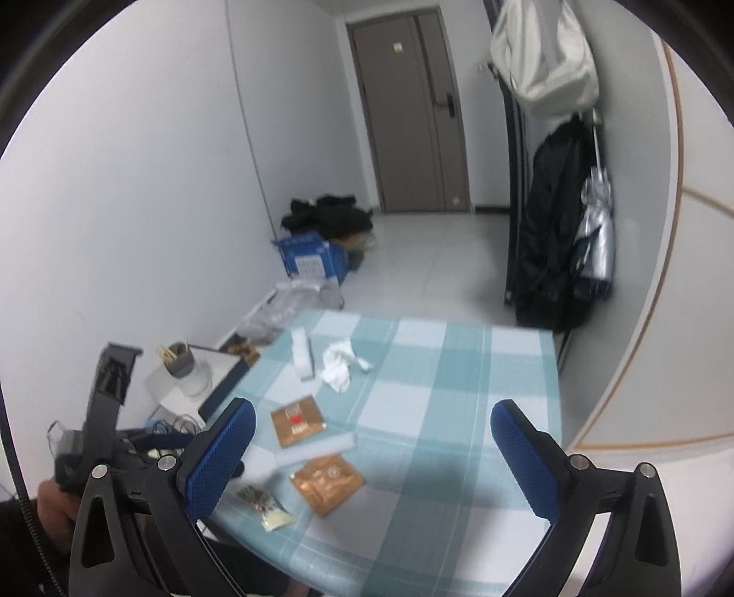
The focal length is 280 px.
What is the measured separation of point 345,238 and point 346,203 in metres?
0.299

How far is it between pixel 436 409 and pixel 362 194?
2.475 m

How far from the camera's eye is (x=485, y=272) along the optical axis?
1.437 m

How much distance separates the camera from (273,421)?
343mm

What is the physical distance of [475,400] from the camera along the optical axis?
1.056 ft

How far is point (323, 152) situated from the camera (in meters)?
1.753

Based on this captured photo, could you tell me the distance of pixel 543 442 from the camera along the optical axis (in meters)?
0.070

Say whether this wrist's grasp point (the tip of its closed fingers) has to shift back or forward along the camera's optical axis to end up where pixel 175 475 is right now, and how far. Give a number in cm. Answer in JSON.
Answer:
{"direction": "back", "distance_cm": 7.3}

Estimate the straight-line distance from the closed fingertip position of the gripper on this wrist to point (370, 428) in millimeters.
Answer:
212

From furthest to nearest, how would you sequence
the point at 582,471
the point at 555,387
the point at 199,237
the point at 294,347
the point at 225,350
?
the point at 225,350 → the point at 199,237 → the point at 294,347 → the point at 555,387 → the point at 582,471

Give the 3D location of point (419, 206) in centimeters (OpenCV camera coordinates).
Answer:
(44.4, -106.8, 251.8)

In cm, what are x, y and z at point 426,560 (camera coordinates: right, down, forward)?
(4.9, 21.7, 18.3)

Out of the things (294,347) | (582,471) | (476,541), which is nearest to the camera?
(582,471)

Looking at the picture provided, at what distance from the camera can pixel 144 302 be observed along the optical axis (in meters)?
0.776

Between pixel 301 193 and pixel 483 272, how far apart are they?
1176 mm

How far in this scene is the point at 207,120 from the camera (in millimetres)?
848

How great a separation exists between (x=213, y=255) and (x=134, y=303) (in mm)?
423

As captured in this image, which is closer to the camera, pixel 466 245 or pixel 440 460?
pixel 440 460

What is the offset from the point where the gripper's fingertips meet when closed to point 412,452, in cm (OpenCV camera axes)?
(4.2, 10.9, 15.5)

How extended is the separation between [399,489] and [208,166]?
51.38 inches

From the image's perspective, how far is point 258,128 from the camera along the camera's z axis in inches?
45.38

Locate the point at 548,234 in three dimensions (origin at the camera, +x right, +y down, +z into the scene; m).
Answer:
(0.328, -0.158, 0.439)

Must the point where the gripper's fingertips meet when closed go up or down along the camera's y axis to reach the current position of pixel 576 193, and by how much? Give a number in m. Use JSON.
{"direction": "up", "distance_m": 0.256}

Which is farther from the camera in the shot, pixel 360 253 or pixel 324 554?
pixel 360 253

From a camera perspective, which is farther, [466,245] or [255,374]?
[466,245]

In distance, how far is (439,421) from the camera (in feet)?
1.016

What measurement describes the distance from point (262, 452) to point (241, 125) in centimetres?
142.4
